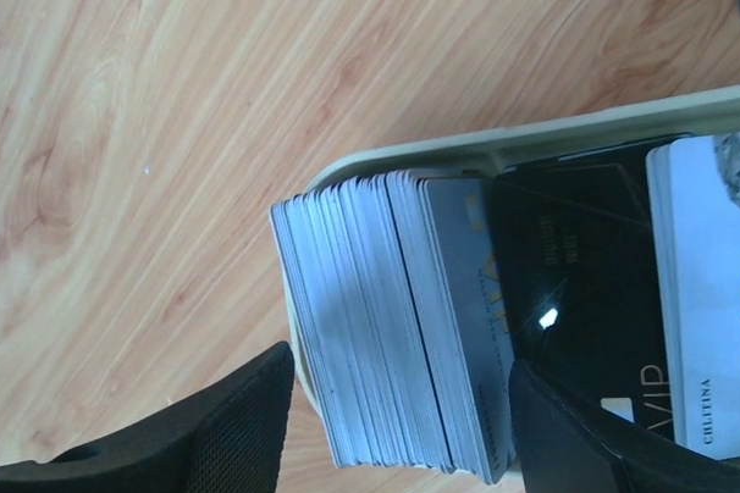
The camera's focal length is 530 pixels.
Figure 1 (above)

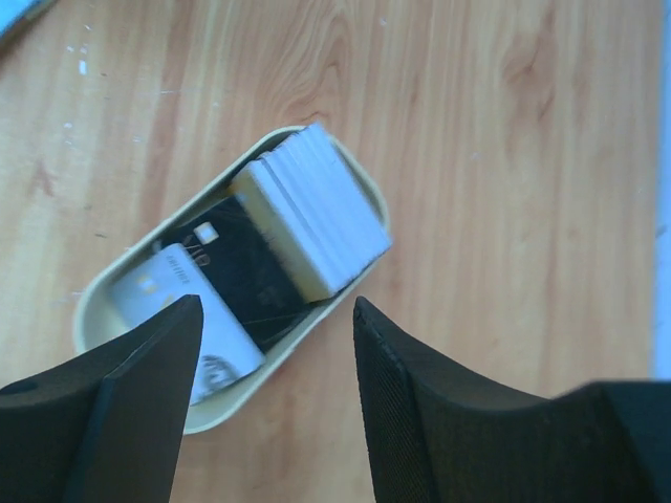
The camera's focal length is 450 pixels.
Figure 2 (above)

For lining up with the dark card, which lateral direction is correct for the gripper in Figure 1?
right
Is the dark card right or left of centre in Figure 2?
left
